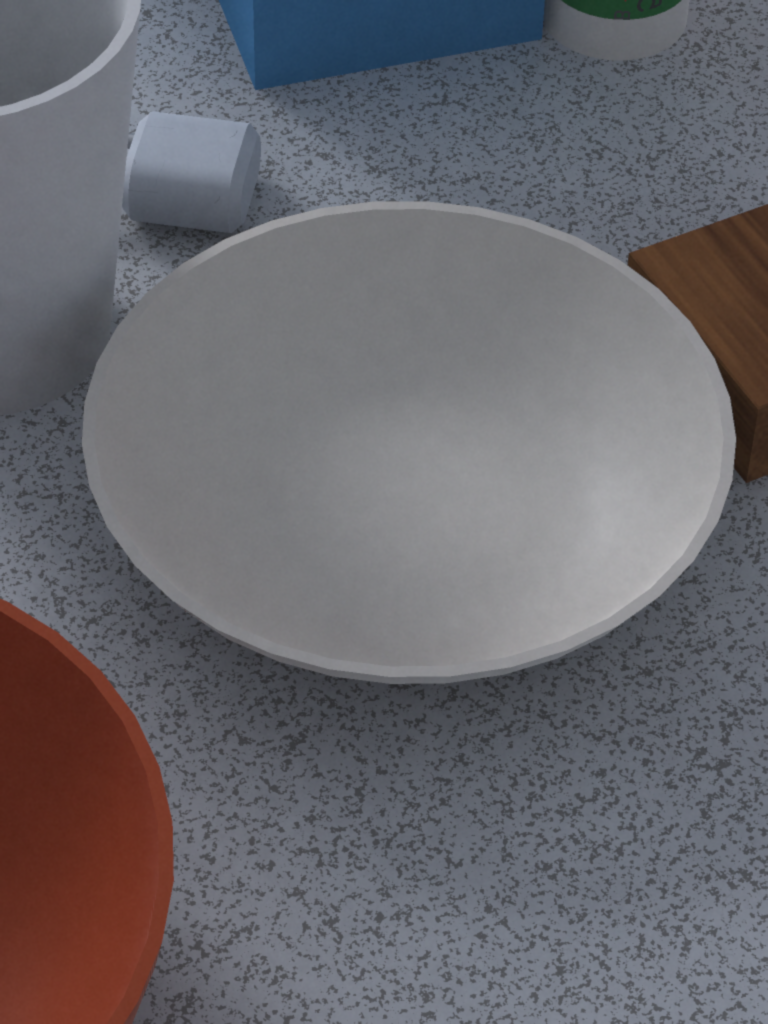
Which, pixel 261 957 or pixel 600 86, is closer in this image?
pixel 261 957

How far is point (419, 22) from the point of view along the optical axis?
807mm

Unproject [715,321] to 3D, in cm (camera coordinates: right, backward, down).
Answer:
(8.4, -70.8, -4.8)

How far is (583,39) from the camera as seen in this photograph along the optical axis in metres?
0.82

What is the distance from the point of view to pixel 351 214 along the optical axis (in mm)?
723

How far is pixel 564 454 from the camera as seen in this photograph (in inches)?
27.89

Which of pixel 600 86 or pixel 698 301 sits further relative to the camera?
pixel 600 86

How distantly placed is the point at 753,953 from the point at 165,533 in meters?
0.17

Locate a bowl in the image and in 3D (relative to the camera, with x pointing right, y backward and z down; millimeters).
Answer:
[408, 441], at (6, -711, -18)

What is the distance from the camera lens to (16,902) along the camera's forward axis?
0.61 m

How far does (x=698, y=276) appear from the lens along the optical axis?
0.72 m

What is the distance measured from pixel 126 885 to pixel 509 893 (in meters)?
0.09

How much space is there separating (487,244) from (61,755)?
19.1cm

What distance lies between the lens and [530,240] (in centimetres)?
72.1

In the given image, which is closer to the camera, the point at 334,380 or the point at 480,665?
the point at 480,665

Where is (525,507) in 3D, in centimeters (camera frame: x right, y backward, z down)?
(3.5, -69.7, -0.1)

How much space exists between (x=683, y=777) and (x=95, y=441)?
16.0 centimetres

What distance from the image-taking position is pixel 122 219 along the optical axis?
0.77 meters
